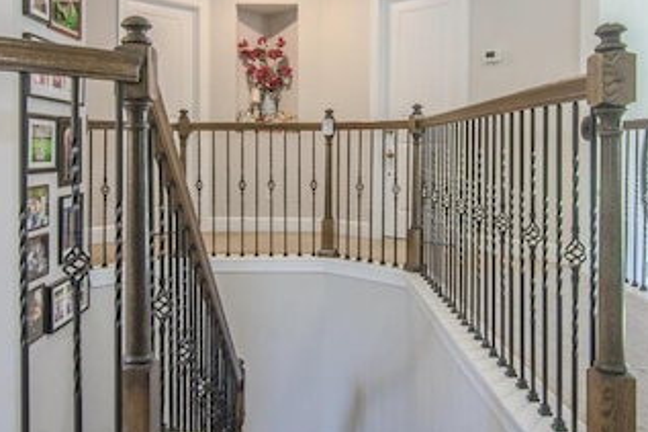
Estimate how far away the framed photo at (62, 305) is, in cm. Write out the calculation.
Endpoints: (60, 280), (60, 328)
Actual size ≈ 23.8 cm
Size in pixels = 328 − 280 = 48 px
Focal length ≈ 580 px
Depth = focal length × actual size ÷ size in pixels = 580 × 23.8 ÷ 48 = 287.6 cm
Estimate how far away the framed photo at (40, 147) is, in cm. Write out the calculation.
Endpoints: (41, 117), (41, 170)
Actual size ≈ 25.4 cm
Size in pixels = 170 − 117 = 53 px
Depth = focal length × actual size ÷ size in pixels = 580 × 25.4 ÷ 53 = 278.0 cm
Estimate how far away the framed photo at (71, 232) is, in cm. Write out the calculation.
Endpoints: (63, 195), (63, 261)
Actual size ≈ 33.7 cm
Size in pixels = 261 − 195 = 66 px
Depth = focal length × actual size ÷ size in pixels = 580 × 33.7 ÷ 66 = 296.2 cm
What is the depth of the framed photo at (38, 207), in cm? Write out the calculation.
Endpoints: (38, 184), (38, 229)
Actual size ≈ 21.3 cm
Size in pixels = 229 − 184 = 45 px
Depth = focal length × actual size ÷ size in pixels = 580 × 21.3 ÷ 45 = 274.5 cm
